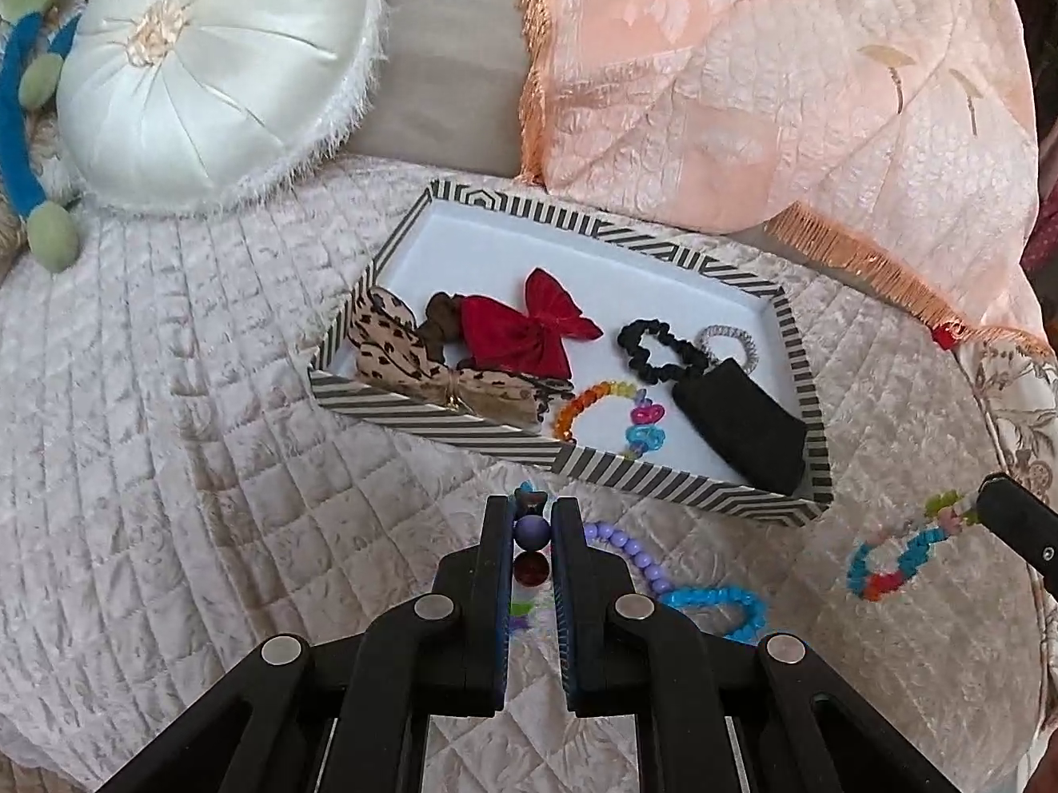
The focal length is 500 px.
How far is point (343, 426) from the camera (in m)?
0.281
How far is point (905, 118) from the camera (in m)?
0.366
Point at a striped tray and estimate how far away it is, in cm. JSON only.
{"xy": [345, 395], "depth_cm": 26.3}
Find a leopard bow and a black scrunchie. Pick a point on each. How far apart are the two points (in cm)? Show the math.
Leopard bow: at (394, 359), depth ≈ 27.4 cm
Black scrunchie: at (696, 362), depth ≈ 34.7 cm
Offset in the image plane ≈ 19.9 cm
Depth offset = 34.7 - 27.4 = 7.3 cm
Distance = √(offset in the image plane² + depth offset²) = √(19.9² + 7.3²) = 21.2 cm
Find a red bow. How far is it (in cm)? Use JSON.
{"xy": [509, 340], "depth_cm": 30.5}
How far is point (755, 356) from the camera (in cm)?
38.1
